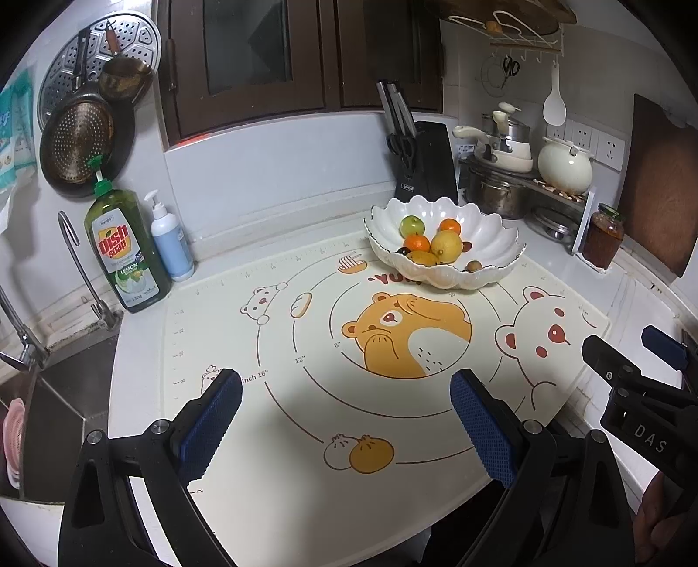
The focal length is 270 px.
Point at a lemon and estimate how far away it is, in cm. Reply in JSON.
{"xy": [447, 247], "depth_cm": 40.9}
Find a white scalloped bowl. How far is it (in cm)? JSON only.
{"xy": [497, 249], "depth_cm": 44.4}
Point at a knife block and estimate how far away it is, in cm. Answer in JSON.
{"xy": [432, 180], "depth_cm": 56.6}
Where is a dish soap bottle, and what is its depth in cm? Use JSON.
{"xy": [120, 239], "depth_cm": 31.9}
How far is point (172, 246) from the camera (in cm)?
41.9
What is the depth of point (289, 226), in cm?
58.3
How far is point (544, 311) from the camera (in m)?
0.35
